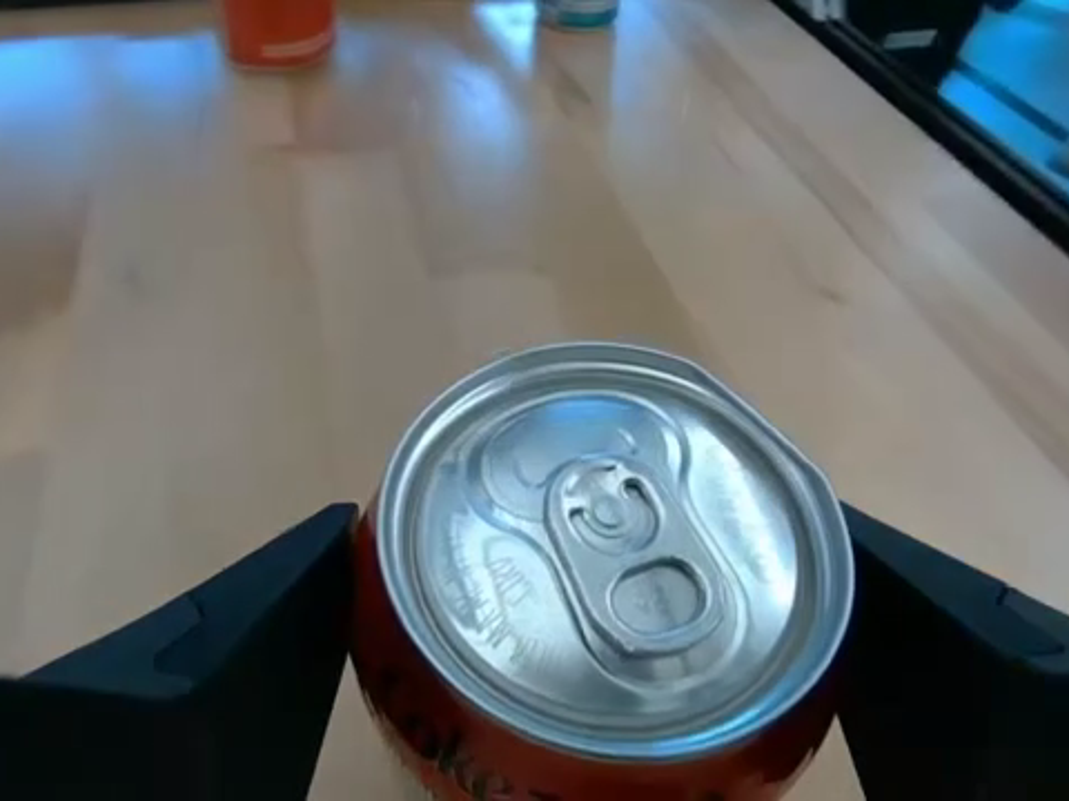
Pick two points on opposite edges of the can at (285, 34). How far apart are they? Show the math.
Actual size ≈ 5.9 cm
Opposite edges: (223, 34), (332, 34)
Apparent size = 332 - 223 = 109 px
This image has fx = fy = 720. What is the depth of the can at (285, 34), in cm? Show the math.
Depth = focal length · actual size / apparent size = 720 · 5.9 / 109 = 39.0 cm
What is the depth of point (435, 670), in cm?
7.2
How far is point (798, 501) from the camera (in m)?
0.083
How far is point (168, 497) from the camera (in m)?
0.226
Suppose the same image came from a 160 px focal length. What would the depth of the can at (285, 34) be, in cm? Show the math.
Depth = focal length · actual size / apparent size = 160 · 5.9 / 109 = 8.7 cm
